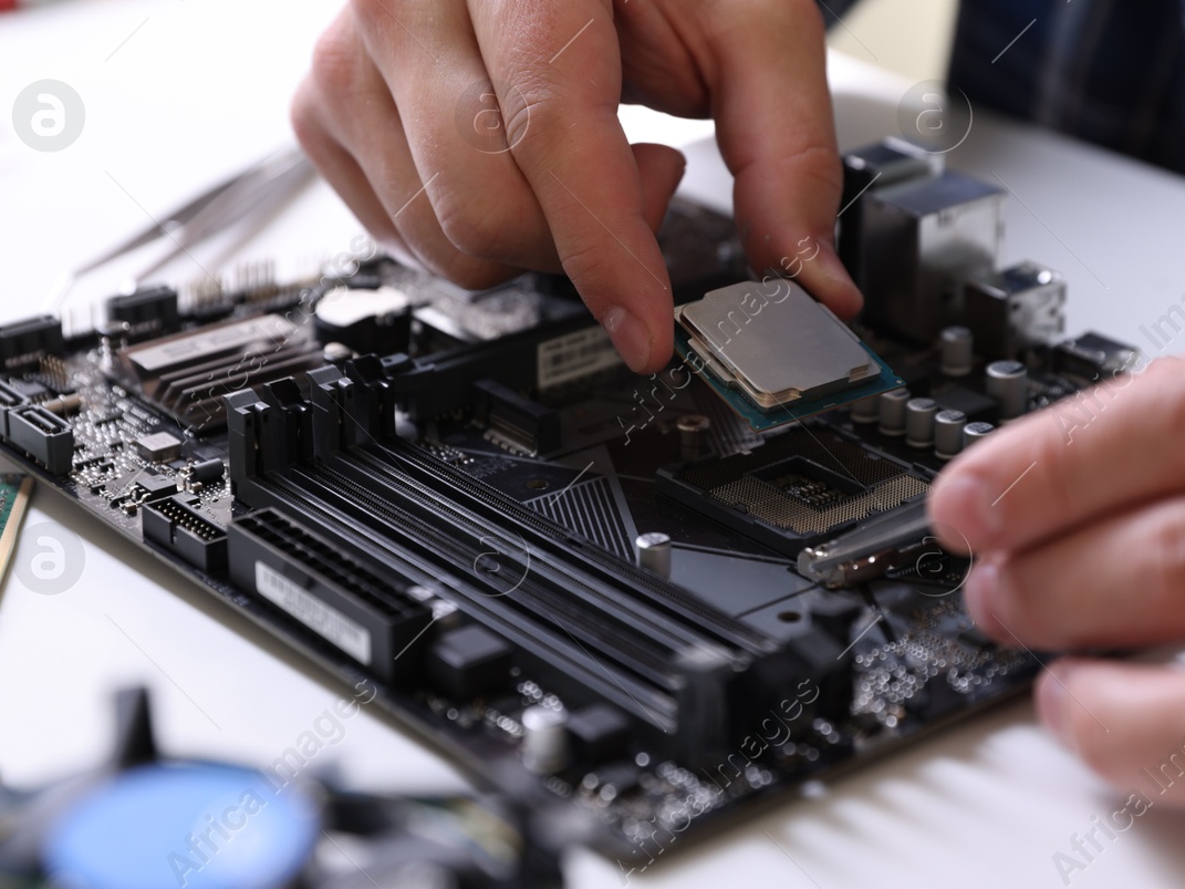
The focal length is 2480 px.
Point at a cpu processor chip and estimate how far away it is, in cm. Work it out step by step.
Pixel: (776, 352)
Opposite edges: (677, 320), (896, 385)
Size in the image = √((896 − 677)² + (385 − 320)²) = 228 px
True size ≈ 4.5 cm
Depth = focal length × true size ÷ size in the image = 2480 × 4.5 ÷ 228 = 48.9 cm
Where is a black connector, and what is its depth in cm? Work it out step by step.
Pixel: (329, 592)
Opposite edges: (229, 524), (424, 660)
Size in the image = √((424 − 229)² + (660 − 524)²) = 238 px
True size ≈ 4.2 cm
Depth = focal length × true size ÷ size in the image = 2480 × 4.2 ÷ 238 = 43.8 cm
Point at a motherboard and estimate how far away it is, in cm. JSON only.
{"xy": [578, 495], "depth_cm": 48.8}
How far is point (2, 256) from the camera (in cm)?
61.9
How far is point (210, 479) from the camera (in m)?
0.492
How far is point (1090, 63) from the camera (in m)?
0.734
